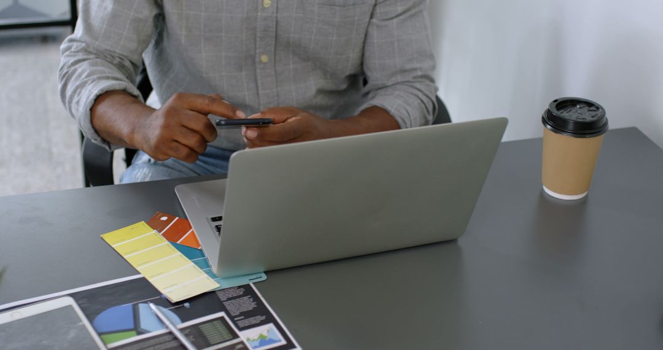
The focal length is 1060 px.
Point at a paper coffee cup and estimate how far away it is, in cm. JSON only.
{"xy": [571, 145], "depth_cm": 138.6}
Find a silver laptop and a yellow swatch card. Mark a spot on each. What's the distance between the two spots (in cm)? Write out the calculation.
Silver laptop: at (342, 198), depth ≈ 120.1 cm
Yellow swatch card: at (159, 263), depth ≈ 123.8 cm
Offset across the image ≈ 22.5 cm
Depth offset = 123.8 − 120.1 = 3.7 cm
Total distance = √(offset across the image² + depth offset²) = √(22.5² + 3.7²) = 22.8 cm
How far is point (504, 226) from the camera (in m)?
1.350
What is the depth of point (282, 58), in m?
1.678
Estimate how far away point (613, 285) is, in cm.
124.5
